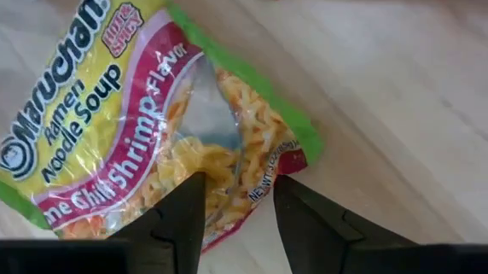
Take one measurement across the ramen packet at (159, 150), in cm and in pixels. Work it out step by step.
Physical span ~ 9.9 cm
Edges: (41, 72), (250, 211)
Apparent span = sqrt((250 - 41)**2 + (211 - 72)**2) = 251 px
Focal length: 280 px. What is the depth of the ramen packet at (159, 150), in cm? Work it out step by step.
Distance = focal length * physical span / apparent span = 280 * 9.9 / 251 = 11.0 cm
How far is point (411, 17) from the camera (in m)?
0.104
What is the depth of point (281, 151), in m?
0.097
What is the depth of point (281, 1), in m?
0.121
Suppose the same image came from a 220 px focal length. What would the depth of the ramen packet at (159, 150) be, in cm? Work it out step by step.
Distance = focal length * physical span / apparent span = 220 * 9.9 / 251 = 8.7 cm
